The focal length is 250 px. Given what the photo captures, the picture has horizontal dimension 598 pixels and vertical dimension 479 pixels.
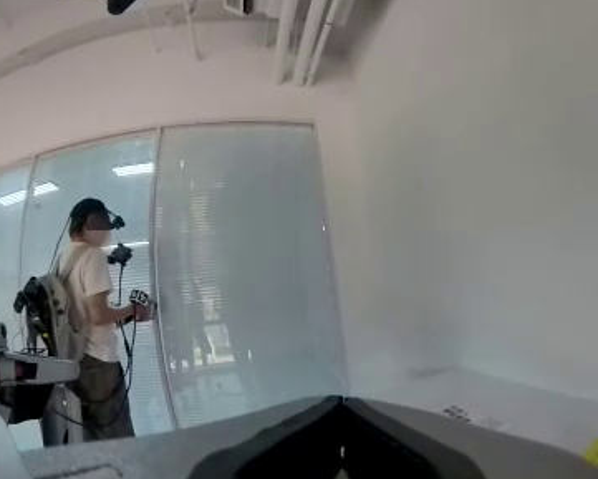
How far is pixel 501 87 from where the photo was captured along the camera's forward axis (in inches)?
21.78

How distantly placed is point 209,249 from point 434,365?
4.264 ft

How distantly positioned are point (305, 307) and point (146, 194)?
1.172 m

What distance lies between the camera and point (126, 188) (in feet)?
4.757

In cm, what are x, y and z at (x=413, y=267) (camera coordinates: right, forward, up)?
(51.2, 104.6, -11.9)

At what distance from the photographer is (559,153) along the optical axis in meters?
0.406

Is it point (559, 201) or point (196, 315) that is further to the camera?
point (196, 315)

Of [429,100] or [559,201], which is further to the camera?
[429,100]

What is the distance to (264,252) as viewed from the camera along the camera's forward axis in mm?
1457

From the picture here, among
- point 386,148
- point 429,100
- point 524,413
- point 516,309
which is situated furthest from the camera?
point 386,148

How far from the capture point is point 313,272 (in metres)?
1.459

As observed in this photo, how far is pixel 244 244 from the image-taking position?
145.5 centimetres

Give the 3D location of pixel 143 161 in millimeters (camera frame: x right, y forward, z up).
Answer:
(-986, 1500, 508)

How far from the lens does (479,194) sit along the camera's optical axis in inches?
26.70

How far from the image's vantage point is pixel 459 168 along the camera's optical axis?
75.9cm

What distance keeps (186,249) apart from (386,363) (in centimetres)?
134.3

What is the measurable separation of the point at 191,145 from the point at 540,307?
1.877m

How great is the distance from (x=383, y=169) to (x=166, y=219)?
4.116 ft

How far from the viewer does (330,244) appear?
150.4 centimetres

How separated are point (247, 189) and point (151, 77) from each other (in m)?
1.211

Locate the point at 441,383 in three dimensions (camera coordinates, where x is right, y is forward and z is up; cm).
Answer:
(45.0, 63.5, -45.7)

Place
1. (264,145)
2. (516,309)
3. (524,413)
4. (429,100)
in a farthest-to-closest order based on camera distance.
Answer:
(264,145)
(429,100)
(516,309)
(524,413)

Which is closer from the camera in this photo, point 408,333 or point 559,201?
point 559,201
